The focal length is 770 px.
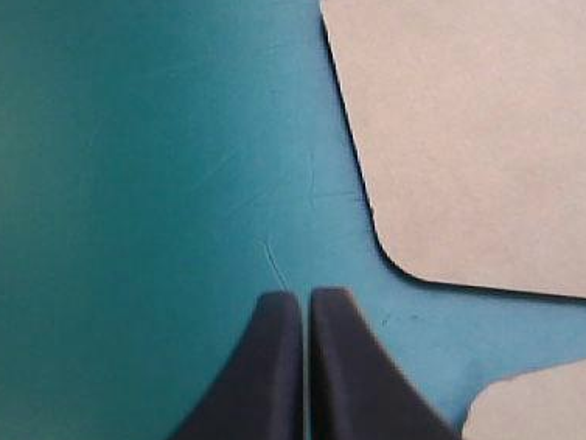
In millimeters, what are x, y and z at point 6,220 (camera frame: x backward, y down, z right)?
(-246, 0, -90)

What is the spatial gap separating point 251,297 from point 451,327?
0.059 m

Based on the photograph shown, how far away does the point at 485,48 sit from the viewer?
257 mm

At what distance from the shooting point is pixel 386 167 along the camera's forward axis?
0.802ft

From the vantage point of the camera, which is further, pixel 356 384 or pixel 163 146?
pixel 163 146

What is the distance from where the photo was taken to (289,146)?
0.815ft

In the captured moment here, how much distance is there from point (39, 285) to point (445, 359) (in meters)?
0.123

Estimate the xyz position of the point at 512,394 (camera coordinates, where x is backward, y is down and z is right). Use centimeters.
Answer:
(-22.0, 4.8, 6.1)

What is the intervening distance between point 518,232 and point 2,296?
157mm

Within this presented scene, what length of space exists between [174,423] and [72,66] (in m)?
0.125

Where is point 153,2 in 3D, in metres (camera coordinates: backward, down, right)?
(-0.270, -0.078, -0.050)

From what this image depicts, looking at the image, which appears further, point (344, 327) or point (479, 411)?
point (479, 411)

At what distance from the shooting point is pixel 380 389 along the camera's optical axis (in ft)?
0.290

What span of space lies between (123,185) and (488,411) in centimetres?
12.9

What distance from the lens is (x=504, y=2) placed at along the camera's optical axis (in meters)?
0.262

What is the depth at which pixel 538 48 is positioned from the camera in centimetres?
25.5

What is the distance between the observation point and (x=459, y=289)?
0.231 meters

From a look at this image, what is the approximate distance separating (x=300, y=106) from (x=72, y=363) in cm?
10.6

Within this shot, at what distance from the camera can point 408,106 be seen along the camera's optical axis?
251mm

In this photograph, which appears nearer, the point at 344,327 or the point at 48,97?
the point at 344,327

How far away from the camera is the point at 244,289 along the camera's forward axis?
0.768 feet
